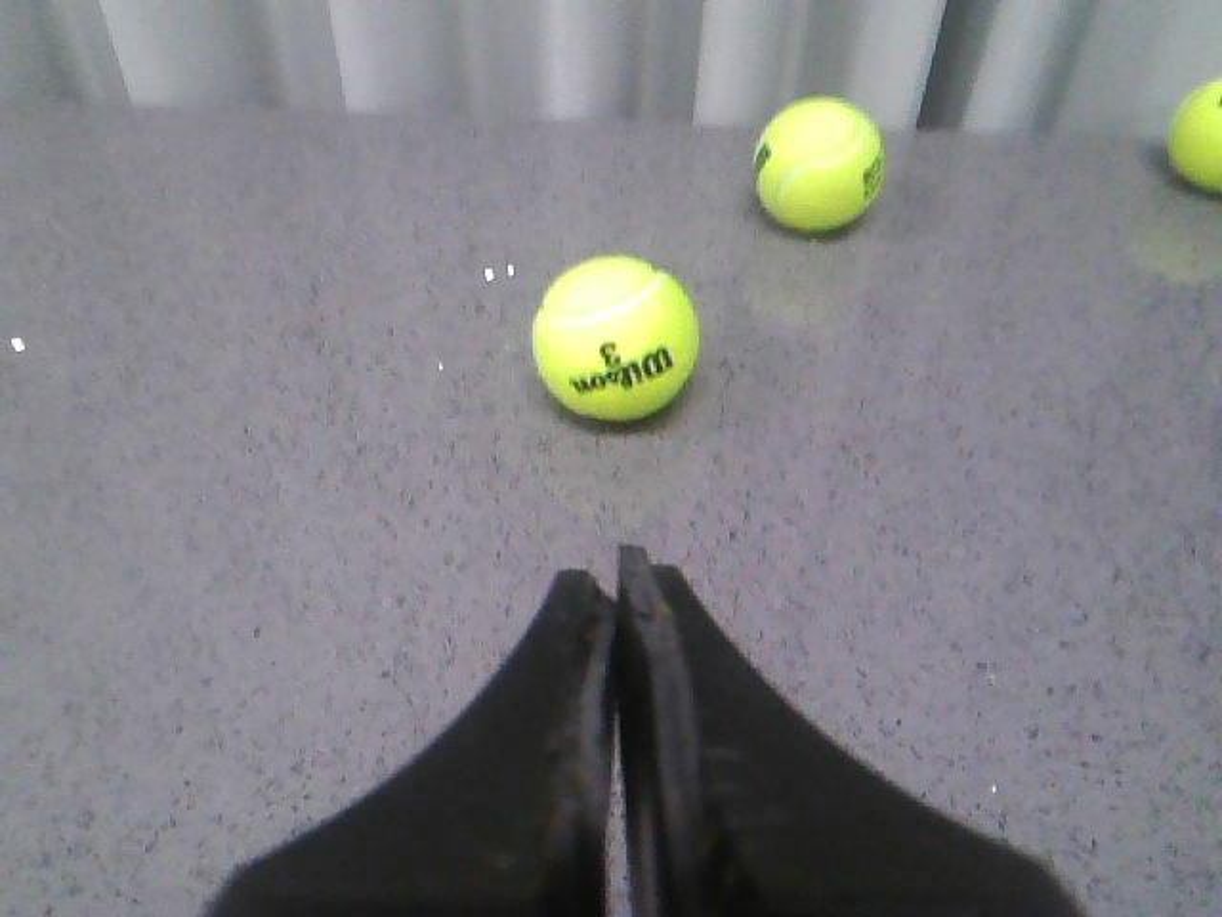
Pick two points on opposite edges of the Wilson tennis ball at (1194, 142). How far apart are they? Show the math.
Actual size ≈ 5.1 cm
Edges: (1194, 90), (1194, 184)
Size in pixels = 184 - 90 = 94 px
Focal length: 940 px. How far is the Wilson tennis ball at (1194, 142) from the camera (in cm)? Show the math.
Depth = focal length · actual size / size in pixels = 940 · 5.1 / 94 = 51.0 cm
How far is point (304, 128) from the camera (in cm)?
60.2
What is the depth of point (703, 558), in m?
0.345
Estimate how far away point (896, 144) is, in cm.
59.4
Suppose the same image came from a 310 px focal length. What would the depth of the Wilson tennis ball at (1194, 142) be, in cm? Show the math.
Depth = focal length · actual size / size in pixels = 310 · 5.1 / 94 = 16.8 cm
